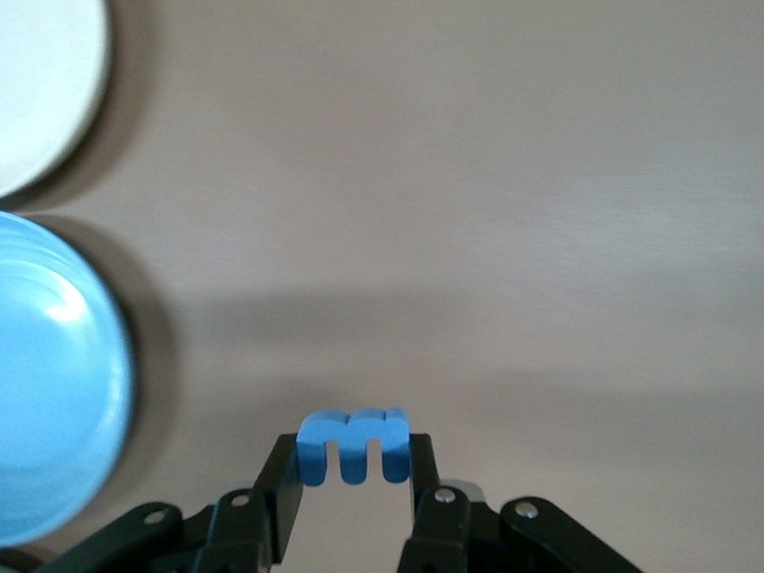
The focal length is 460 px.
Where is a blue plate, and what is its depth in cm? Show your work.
Location: (65, 340)
Endpoints: (66, 245), (66, 522)
Apparent size = 522 - 245 = 277 px
Physical size ≈ 16.1 cm
Distance from the camera = focal length * physical size / apparent size = 460 * 16.1 / 277 = 26.7 cm
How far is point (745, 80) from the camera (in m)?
0.236
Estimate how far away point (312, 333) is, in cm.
27.0
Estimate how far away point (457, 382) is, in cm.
25.9
